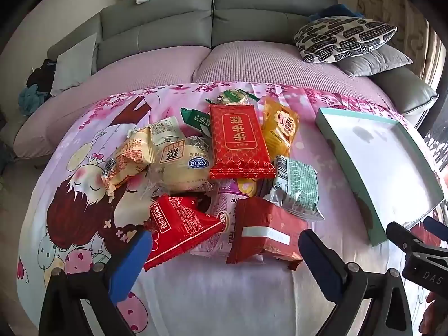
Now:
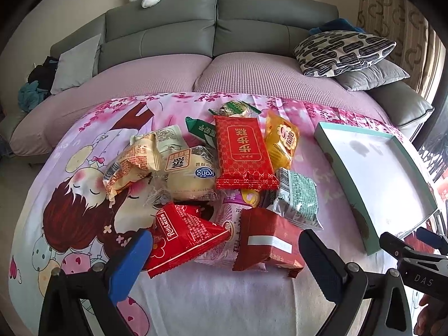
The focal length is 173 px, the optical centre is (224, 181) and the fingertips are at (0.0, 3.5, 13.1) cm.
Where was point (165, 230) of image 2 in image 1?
[159, 222]
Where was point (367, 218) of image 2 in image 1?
[372, 208]
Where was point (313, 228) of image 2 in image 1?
[314, 219]
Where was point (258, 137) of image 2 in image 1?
[254, 124]
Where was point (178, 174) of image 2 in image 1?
[172, 166]
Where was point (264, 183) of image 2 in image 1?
[260, 171]
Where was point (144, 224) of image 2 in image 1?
[142, 218]
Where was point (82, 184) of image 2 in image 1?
[82, 181]
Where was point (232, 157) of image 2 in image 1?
[226, 145]
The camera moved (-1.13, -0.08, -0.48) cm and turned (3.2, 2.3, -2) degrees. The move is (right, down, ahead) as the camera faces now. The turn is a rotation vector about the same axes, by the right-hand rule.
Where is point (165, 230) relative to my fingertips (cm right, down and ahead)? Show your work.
In image 1: (159, 222)
Lens distortion: small
Corrected for the turn = (159, 222) rotated by (-3.2, -2.3, 2) degrees = (148, 231)
Shift in x = 148 − 165 = -17 px
Pixels from centre = 148 − 224 = -76 px
Depth = (focal length × move right − pixels from centre × move ahead) / shift = (173 × (-1.13) − (-76) × (-0.48)) / (-17) = (-195.49 − 36.48) / (-17) = -231.97 / (-17) = 13.6 cm
Right of the camera ≈ -5.0 cm
Down from the camera ≈ 4.1 cm
Offset = (right, down, depth) − fingertips = (-5.0, 4.1, 13.6) − (0.0, 3.5, 13.1) = (-5.0, 0.6, 0.5) cm
Between the fingers? maybe
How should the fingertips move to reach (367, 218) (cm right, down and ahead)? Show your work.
In image 1: (372, 208)
Lens distortion: too large to triangulate
Depth ≈ 15.1 cm
Right of the camera ≈ 17.2 cm
Down from the camera ≈ 4.5 cm
Offset = (right, down, depth) − fingertips = (17.2, 4.5, 15.1) − (0.0, 3.5, 13.1) = (17.2, 1.0, 2.0) cm
Between the fingers? no
